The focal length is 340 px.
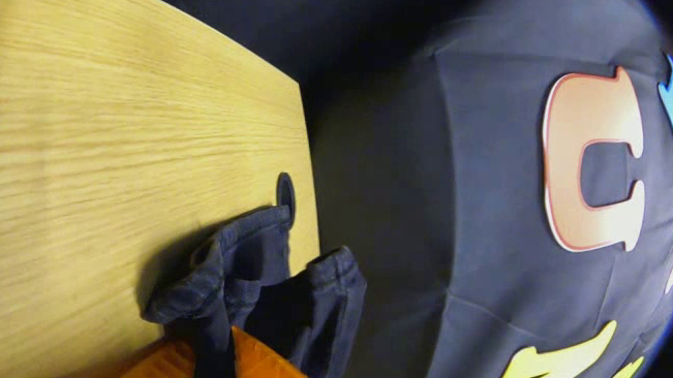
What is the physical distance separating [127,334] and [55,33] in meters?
0.131

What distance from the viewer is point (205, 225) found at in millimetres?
158

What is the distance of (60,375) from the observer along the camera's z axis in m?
0.061

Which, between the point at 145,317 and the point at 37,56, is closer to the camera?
the point at 37,56

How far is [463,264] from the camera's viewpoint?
1.292 ft

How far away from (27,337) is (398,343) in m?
0.450

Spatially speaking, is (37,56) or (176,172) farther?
(176,172)

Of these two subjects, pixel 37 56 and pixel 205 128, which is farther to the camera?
pixel 205 128

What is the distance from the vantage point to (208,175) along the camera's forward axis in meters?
0.165

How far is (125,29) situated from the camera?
0.104 m

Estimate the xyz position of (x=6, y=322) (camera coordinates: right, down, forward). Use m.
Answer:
(-0.084, 0.042, 0.048)

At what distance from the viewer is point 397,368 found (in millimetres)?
423

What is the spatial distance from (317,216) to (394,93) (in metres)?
0.198

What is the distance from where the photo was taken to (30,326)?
56mm

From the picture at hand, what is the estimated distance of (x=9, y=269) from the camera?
0.053m

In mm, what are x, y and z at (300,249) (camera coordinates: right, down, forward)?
(-35, 69, 329)

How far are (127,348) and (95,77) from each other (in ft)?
0.391

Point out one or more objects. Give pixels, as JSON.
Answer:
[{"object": "cuffs", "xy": [236, 279]}]
